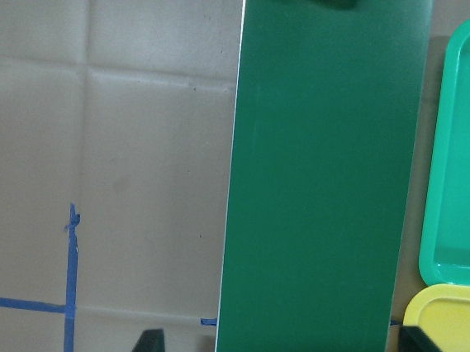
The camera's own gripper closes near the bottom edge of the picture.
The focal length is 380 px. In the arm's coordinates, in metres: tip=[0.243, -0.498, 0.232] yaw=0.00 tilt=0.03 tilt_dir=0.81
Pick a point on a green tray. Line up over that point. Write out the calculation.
Green tray: at (467, 249)
Where the gripper would land: (262, 254)
Gap right in the image ≈ 0.216 m
Gap up in the image ≈ -0.016 m
Image right, in the arm's axes = (cos(yaw), sin(yaw)) = (cos(0.00), sin(0.00)) = (1.000, 0.000)
Image up, in the arm's axes = (-sin(yaw), cos(yaw)) = (0.000, 1.000)
Move = gap right · image right + gap up · image up = 0.216 · (1.000, 0.000) + (-0.016) · (0.000, 1.000) = (0.216, -0.016) m
Goal = tip + move = (0.243, -0.498) + (0.216, -0.016) = (0.459, -0.514) m
Distance to move = √(0.216² + (-0.016)²) = 0.217 m
Lined up before moving (within 0.02 m)? 0.217 ≥ 0.02, so no
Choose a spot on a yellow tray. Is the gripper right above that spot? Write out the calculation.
Yellow tray: at (468, 320)
Where the gripper would land: (262, 254)
Gap right in the image ≈ 0.221 m
Gap up in the image ≈ -0.092 m
Image right, in the arm's axes = (cos(yaw), sin(yaw)) = (cos(0.00), sin(0.00)) = (1.000, 0.000)
Image up, in the arm's axes = (-sin(yaw), cos(yaw)) = (0.000, 1.000)
Move = gap right · image right + gap up · image up = 0.221 · (1.000, 0.000) + (-0.092) · (0.000, 1.000) = (0.221, -0.092) m
Goal = tip + move = (0.243, -0.498) + (0.221, -0.092) = (0.464, -0.590) m
Distance to move = √(0.221² + (-0.092)²) = 0.239 m
Lined up (within 0.02 m)? 0.239 ≥ 0.02, so no
